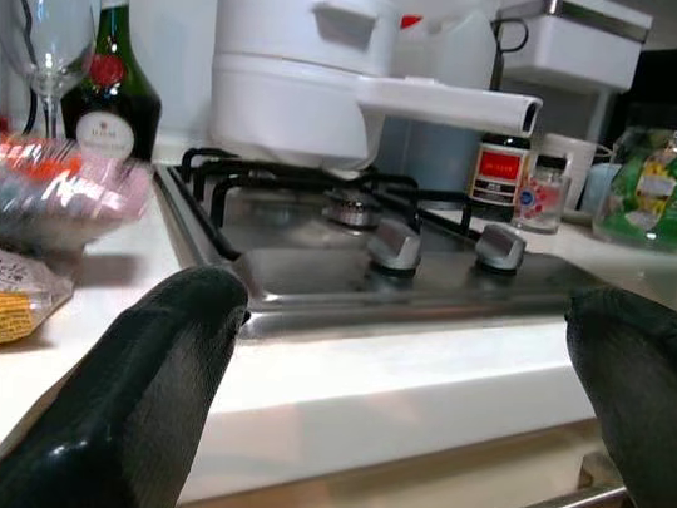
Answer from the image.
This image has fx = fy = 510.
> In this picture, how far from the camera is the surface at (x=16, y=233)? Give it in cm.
21.2 cm
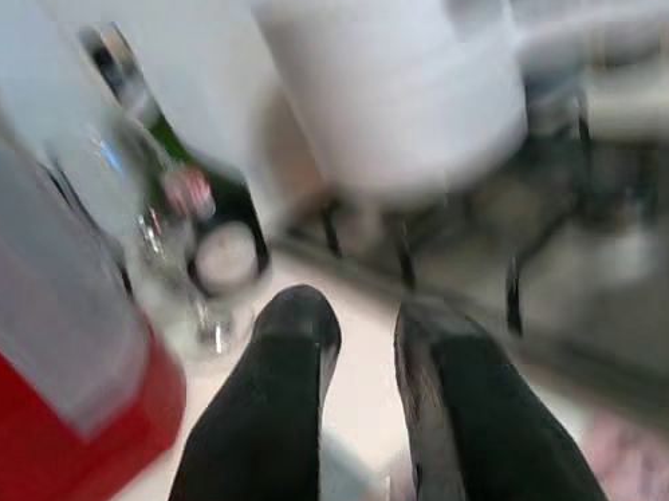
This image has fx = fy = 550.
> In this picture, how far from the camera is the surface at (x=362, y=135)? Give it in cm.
38.5 cm
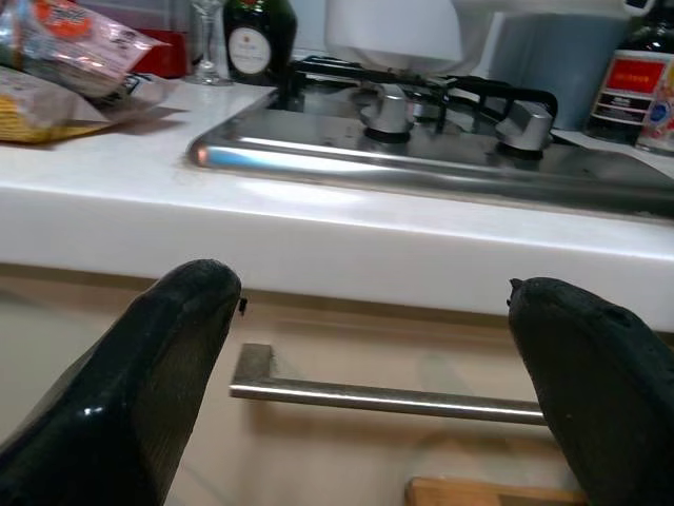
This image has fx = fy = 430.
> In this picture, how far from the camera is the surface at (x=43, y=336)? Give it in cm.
21.5 cm
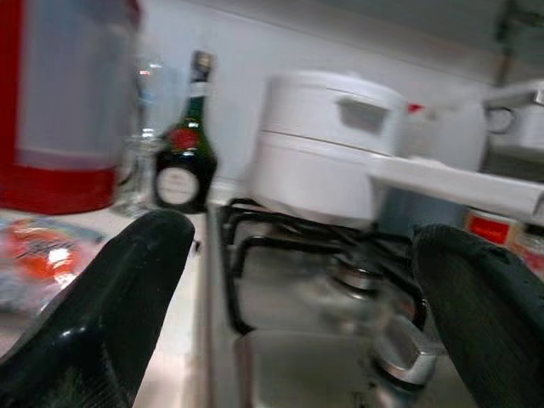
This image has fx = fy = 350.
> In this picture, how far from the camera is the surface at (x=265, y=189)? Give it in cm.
43.5 cm
